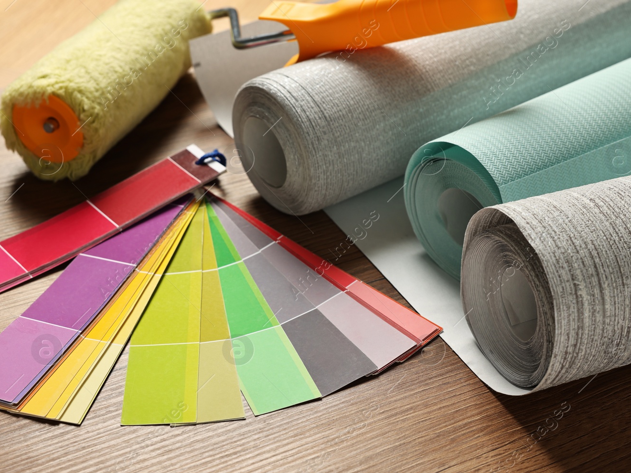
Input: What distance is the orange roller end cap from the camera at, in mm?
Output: 527
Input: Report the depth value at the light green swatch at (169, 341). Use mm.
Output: 442
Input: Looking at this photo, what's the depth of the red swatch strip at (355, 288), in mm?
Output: 477
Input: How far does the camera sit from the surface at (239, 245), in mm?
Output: 503
